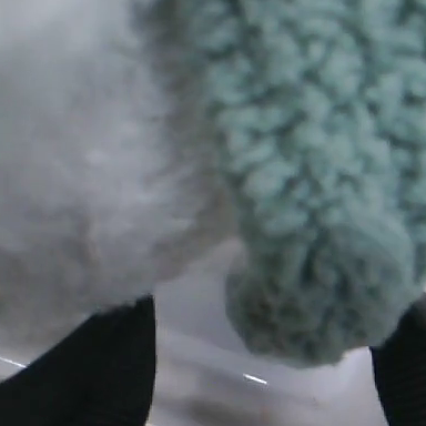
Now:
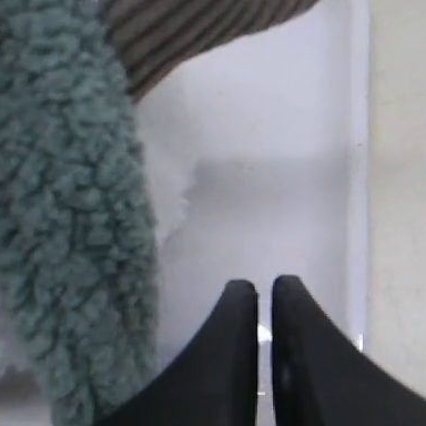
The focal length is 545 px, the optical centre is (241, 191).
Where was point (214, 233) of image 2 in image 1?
hidden
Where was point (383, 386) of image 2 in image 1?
on the gripper
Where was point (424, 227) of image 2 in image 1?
out of view
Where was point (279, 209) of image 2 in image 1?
hidden
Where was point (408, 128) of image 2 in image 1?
out of view
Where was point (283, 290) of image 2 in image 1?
on the gripper
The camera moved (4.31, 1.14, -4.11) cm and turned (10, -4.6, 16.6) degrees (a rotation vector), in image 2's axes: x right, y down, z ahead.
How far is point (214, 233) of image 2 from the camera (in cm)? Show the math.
Same point in image 1: hidden, so can't triangulate
Estimated depth ≈ 21.1 cm
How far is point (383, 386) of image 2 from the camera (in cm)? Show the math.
Same point in image 1: it moves with the camera, so can't triangulate
Estimated depth ≈ 7.3 cm
